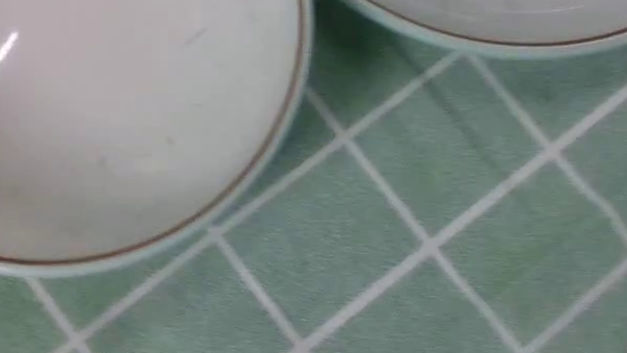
Q: Report the depth value at the spot at pixel (536, 131).
[a] 511 mm [b] 925 mm [c] 282 mm
A: [c] 282 mm
Q: What depth would a depth sensor at the camera report for the spot at pixel (500, 144)?
[a] 281 mm [b] 413 mm
A: [a] 281 mm
Q: What distance separates the spot at pixel (106, 8) from the camera?
[a] 450 mm [b] 276 mm
A: [b] 276 mm
Q: How far off is the spot at pixel (398, 346) from whoever took this picture?
[a] 267 mm [b] 533 mm [c] 134 mm
A: [a] 267 mm
Q: Can you tell how far the spot at pixel (425, 141) is from the camera?
[a] 280 mm [b] 150 mm [c] 521 mm
A: [a] 280 mm
Q: Compute the depth of the spot at pixel (514, 141) in camera coordinates.
[a] 281 mm [b] 166 mm [c] 98 mm
A: [a] 281 mm
